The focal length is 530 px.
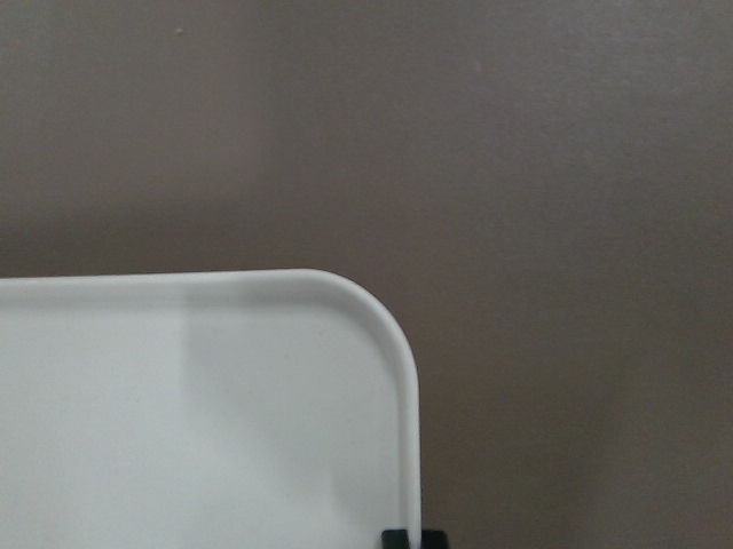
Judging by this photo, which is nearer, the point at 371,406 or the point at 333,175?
the point at 371,406

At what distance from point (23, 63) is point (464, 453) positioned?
0.934 feet

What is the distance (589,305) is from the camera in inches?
8.20

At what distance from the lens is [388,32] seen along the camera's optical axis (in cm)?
22.8

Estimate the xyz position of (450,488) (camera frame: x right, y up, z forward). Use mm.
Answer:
(34, -89, 218)

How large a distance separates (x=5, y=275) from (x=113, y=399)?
5.02 inches

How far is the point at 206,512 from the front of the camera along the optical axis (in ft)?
0.588

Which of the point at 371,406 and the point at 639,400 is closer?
the point at 371,406

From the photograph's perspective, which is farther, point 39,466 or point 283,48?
point 283,48

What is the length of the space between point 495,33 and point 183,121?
14.4 centimetres

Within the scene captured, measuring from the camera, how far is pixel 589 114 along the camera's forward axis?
0.688ft

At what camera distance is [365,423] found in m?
0.181

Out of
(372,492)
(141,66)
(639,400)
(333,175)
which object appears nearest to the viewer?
(372,492)

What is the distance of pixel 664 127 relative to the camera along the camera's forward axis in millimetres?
204

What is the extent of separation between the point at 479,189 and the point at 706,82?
0.093m

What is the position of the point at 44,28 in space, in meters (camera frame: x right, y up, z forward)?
(-0.163, 0.123, 0.265)

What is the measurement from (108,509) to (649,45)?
264mm

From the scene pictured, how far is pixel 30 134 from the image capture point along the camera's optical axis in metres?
0.265

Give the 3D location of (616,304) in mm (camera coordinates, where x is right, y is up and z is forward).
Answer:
(97, -12, 206)

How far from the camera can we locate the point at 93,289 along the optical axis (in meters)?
0.194

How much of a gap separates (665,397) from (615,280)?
0.157 feet

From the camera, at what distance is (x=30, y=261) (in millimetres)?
263

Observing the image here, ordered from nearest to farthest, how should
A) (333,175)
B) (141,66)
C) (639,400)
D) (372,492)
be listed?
(372,492), (639,400), (333,175), (141,66)
